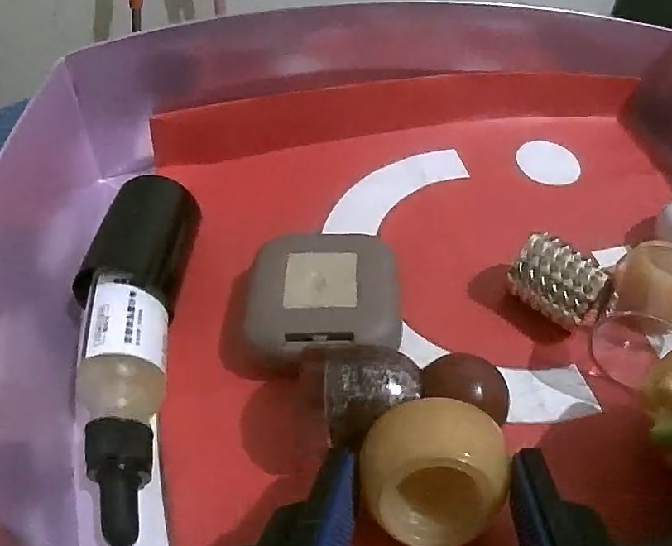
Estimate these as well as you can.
As seen in the photo, which lies farther from the camera: the grey square case seen at x=320, y=303 or the round amber hollow bead seen at x=436, y=474?
Answer: The grey square case.
As seen in the photo, which lies farther from the camera: the studded cylinder seen at x=556, y=282 or the purple-walled tray seen at x=14, y=336?
Answer: The studded cylinder.
As seen in the photo, which lies farther from the camera: the spot at pixel x=285, y=392 or the spot at pixel x=523, y=9?
Answer: The spot at pixel x=523, y=9.
As seen in the photo, which lies farther from the camera: the glittery bead seen at x=366, y=385 or the spot at pixel x=523, y=68?
Answer: The spot at pixel x=523, y=68.
As seen in the photo, which lies farther from the camera: the brown ball seen at x=467, y=385 or the spot at pixel x=321, y=14?
Answer: The spot at pixel x=321, y=14.
As seen in the photo, which lies farther from the camera: the dropper bottle seen at x=130, y=336 or the spot at pixel x=219, y=57?
Answer: The spot at pixel x=219, y=57.
